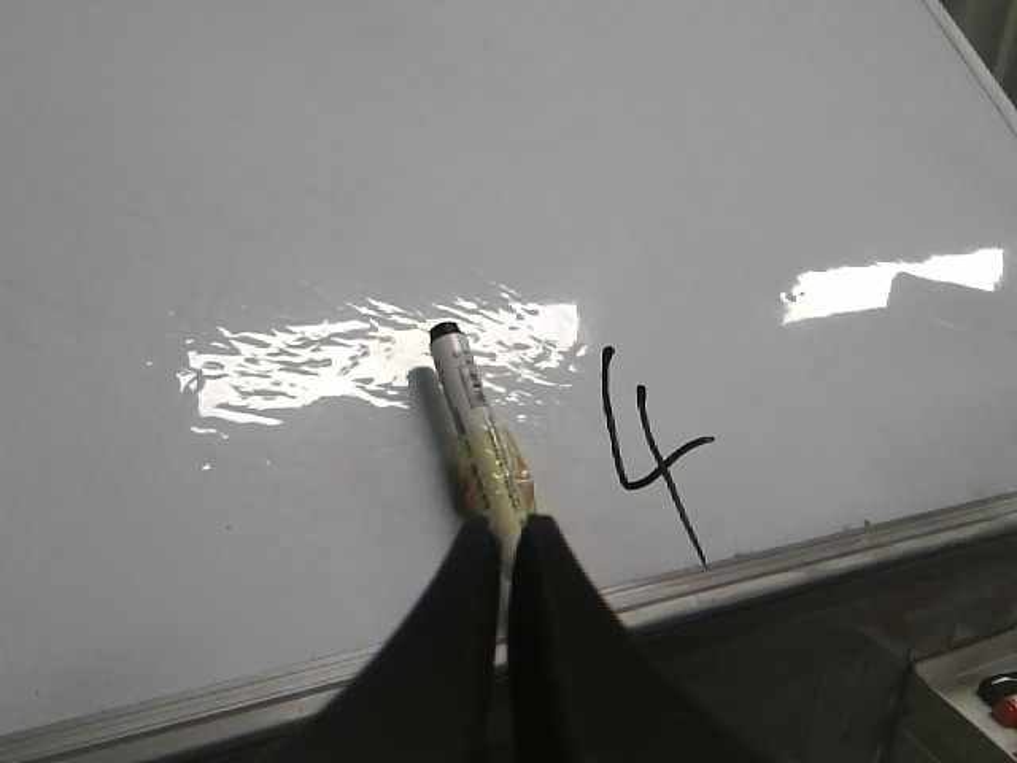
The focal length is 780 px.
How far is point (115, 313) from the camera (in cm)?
30.0
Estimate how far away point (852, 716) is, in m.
0.50
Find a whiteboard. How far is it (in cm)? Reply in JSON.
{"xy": [757, 197], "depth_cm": 45.9}
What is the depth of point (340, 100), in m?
0.38
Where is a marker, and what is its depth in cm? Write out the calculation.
Pixel: (496, 480)
Opposite edges: (456, 458), (511, 432)
Apparent size = √((511 - 456)² + (458 - 432)²) = 61 px
Physical size ≈ 2.4 cm
Depth = focal length × physical size / apparent size = 780 × 2.4 / 61 = 30.7 cm
